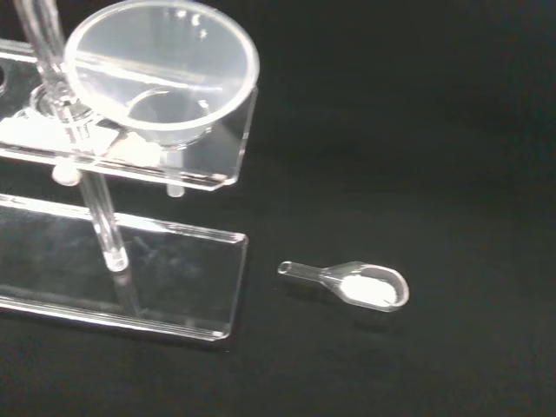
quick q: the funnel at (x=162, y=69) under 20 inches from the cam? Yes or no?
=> Yes
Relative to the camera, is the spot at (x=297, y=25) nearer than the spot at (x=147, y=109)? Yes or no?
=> No
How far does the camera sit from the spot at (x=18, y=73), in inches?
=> Around 11.8 inches
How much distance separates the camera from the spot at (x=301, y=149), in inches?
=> Around 20.9 inches
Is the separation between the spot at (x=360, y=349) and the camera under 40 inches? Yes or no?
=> Yes
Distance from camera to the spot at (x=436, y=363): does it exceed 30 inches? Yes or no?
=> No
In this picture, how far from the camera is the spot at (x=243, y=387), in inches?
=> Around 15.3 inches
